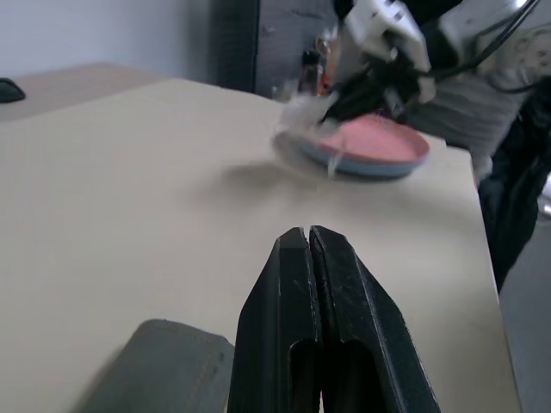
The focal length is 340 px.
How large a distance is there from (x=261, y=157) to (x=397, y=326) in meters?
0.378

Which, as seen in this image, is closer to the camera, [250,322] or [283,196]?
[250,322]

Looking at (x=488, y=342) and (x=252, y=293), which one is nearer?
(x=252, y=293)

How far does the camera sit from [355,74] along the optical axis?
31.0 centimetres

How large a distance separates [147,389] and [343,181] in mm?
305

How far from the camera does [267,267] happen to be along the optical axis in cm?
7.6

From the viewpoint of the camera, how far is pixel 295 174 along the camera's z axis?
40.0cm

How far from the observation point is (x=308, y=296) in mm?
65

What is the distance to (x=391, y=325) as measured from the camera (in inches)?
2.45

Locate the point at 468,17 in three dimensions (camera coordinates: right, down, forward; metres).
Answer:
(0.171, -0.169, 0.297)

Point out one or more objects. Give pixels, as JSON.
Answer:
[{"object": "plates", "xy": [370, 151]}]

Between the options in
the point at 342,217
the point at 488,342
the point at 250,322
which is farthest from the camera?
the point at 342,217

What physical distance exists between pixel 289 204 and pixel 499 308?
197 millimetres

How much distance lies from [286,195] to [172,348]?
21.6 cm

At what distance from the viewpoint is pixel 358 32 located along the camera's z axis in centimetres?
26.3

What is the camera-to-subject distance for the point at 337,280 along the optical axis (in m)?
0.068

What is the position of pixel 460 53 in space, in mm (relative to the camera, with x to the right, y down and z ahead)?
(160, -134, 292)

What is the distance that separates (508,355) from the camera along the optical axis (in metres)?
0.224
